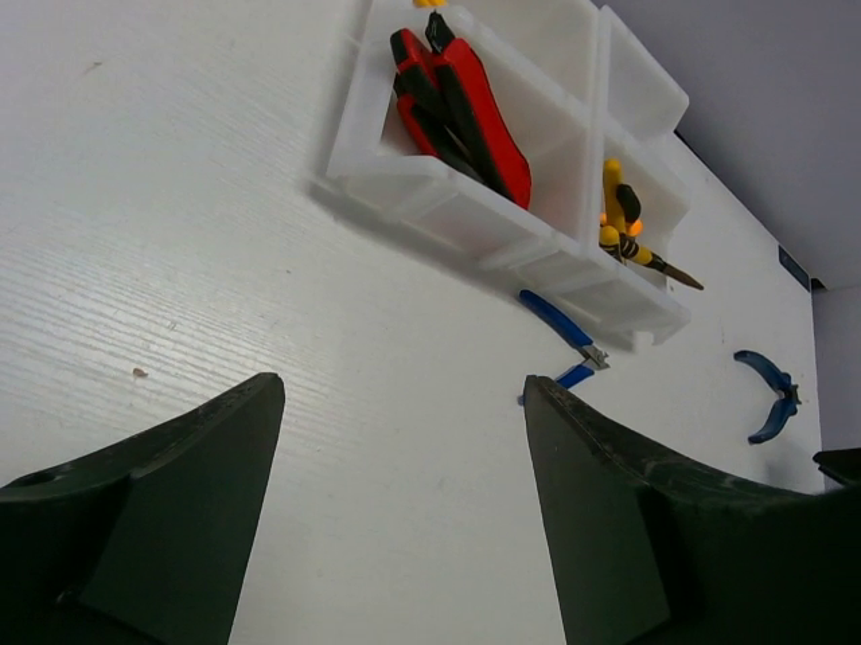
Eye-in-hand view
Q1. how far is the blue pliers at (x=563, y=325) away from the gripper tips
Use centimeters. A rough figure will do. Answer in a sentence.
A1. Distance from the claw tips to the blue pliers at (x=563, y=325) is estimated at 33 centimetres.

